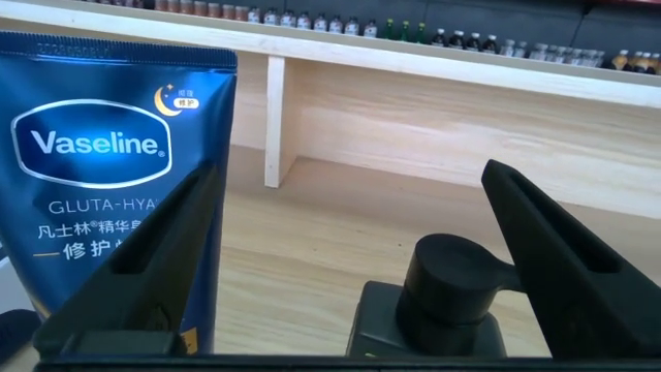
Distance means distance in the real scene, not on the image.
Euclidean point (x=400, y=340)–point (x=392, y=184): 32.5 cm
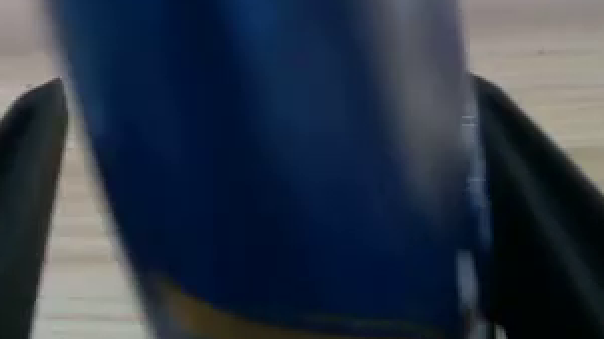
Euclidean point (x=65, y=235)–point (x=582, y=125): 19.0 cm
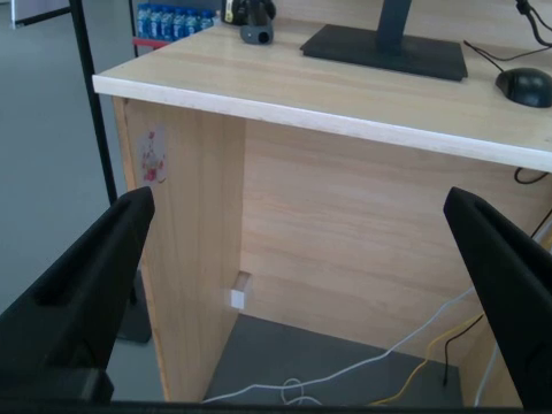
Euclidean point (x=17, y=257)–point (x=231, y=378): 101.0 cm
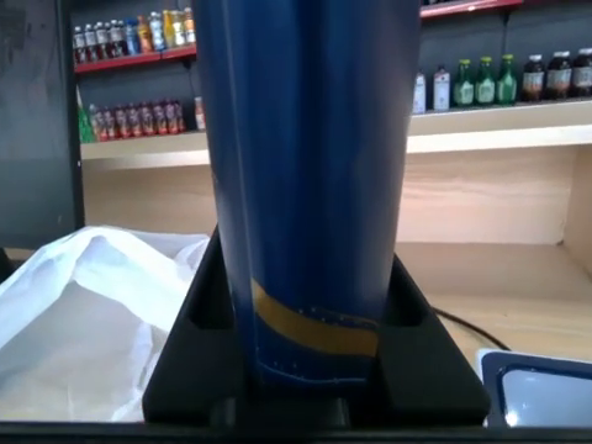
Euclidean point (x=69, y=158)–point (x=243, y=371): 39.1 cm
